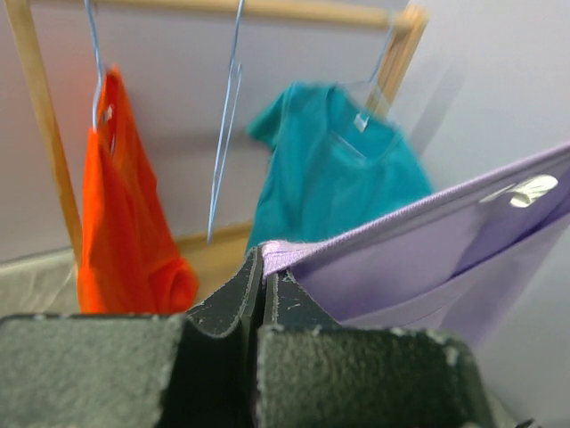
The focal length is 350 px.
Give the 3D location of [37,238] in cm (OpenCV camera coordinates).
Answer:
(-50.7, 4.6, 71.0)

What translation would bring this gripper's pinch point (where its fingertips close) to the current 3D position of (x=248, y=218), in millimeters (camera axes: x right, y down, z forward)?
(-92, -13, 833)

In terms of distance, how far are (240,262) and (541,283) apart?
60.5 centimetres

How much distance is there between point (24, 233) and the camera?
688mm

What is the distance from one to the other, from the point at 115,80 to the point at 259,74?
0.322 metres

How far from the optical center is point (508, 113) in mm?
609

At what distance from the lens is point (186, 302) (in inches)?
24.08

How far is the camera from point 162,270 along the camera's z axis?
22.85 inches

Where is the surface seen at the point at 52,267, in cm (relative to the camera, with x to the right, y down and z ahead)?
(-48.9, 10.7, 72.8)

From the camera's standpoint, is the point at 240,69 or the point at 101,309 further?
the point at 240,69

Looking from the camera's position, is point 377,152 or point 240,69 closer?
point 377,152

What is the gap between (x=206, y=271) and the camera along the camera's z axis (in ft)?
2.618

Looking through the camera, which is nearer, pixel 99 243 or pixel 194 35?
pixel 99 243

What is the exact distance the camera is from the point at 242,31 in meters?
0.641

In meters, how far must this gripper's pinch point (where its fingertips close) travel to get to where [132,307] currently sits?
0.379

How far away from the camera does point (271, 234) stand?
0.795 meters

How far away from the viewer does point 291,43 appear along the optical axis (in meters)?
0.700

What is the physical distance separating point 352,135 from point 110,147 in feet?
1.276

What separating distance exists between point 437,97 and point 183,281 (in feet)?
2.042

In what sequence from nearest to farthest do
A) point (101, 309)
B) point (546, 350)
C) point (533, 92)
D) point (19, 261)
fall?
1. point (101, 309)
2. point (533, 92)
3. point (546, 350)
4. point (19, 261)

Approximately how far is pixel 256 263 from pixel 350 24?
0.463 meters

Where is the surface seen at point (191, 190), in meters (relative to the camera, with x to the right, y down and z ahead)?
(-0.221, -0.062, 0.833)

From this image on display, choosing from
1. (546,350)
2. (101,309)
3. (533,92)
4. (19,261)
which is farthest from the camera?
(19,261)

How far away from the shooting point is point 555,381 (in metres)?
0.627

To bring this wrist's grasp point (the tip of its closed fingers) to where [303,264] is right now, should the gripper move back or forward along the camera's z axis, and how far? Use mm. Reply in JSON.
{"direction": "back", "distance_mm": 21}

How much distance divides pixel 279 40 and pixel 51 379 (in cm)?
74.9

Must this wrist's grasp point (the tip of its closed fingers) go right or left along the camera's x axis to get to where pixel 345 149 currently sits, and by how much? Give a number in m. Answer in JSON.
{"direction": "right", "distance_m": 0.117}
